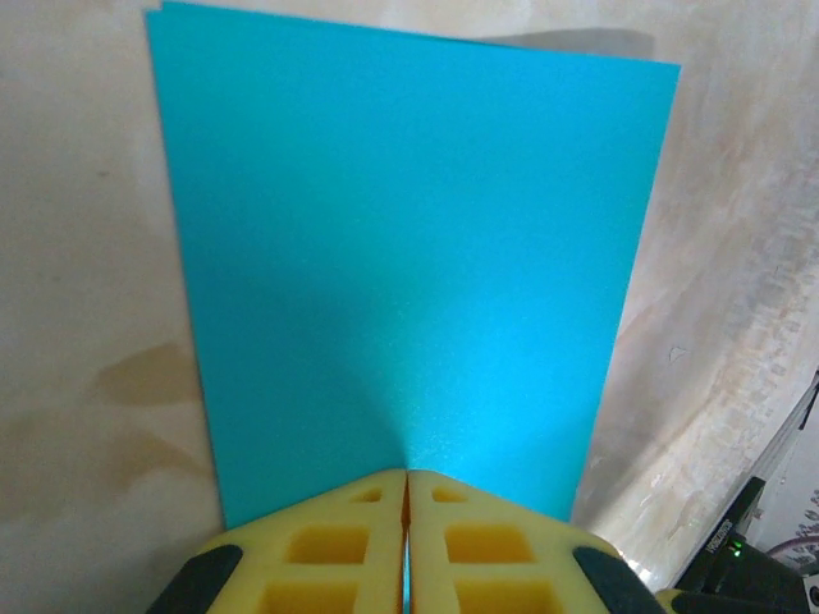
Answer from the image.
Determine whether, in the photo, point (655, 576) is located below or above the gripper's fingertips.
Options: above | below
below
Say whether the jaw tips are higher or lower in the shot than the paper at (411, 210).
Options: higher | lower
lower
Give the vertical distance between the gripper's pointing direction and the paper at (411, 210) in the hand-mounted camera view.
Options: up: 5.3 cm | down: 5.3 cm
up: 5.3 cm
